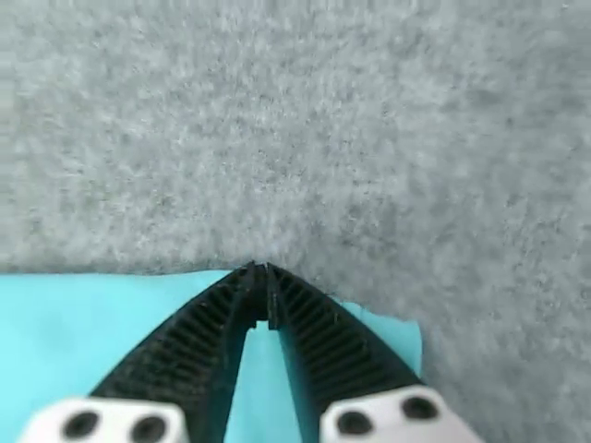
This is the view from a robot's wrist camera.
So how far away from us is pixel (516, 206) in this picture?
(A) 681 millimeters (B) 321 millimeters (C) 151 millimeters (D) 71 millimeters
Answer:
C
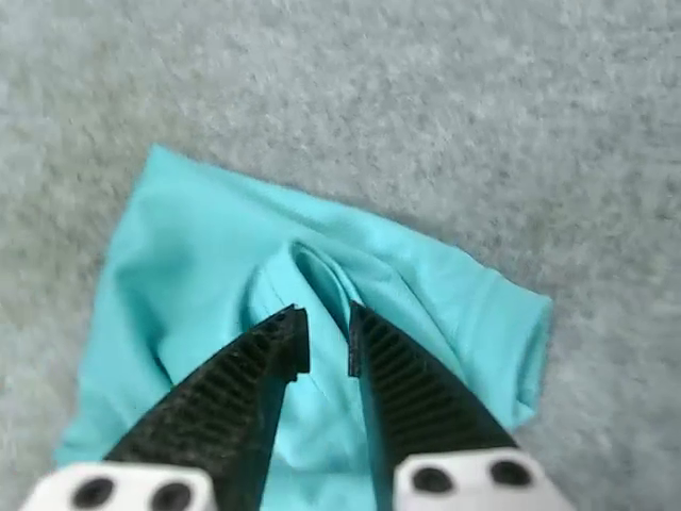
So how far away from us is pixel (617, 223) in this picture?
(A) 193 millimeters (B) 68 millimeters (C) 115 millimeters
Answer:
A
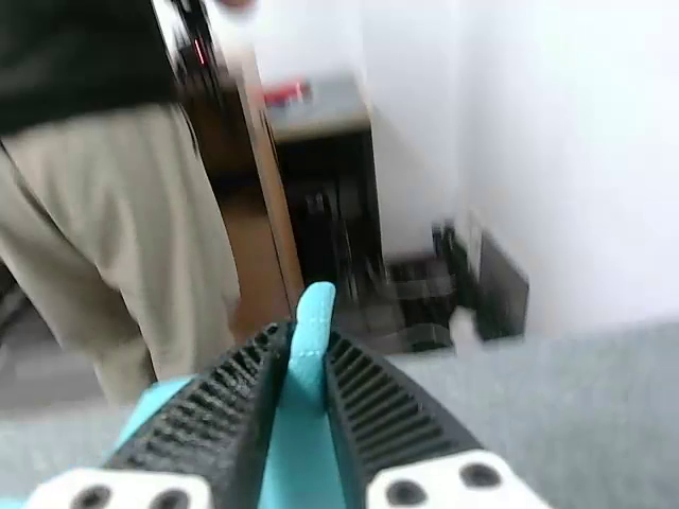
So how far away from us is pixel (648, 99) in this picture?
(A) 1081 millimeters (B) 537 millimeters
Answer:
B
